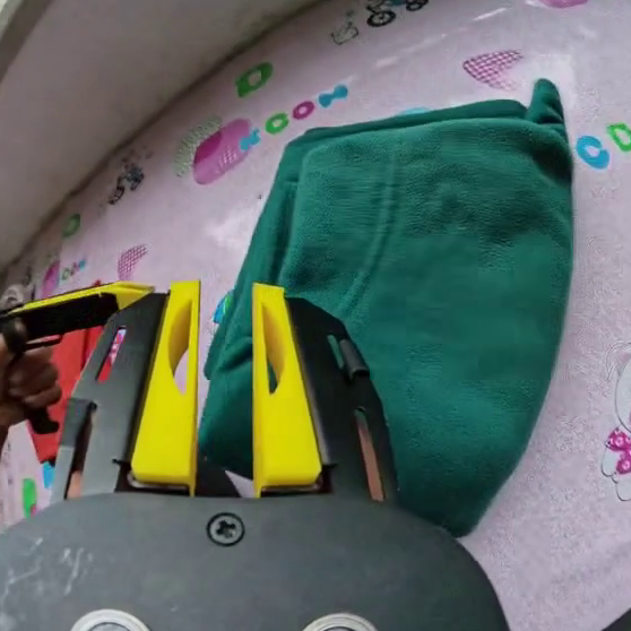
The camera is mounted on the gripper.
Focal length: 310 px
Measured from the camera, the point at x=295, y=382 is 8 cm away.
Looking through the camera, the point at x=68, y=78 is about 43 cm away.
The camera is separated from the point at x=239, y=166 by 47 cm.
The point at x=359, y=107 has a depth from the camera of 39 cm.
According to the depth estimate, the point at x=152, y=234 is 53 cm from the camera.
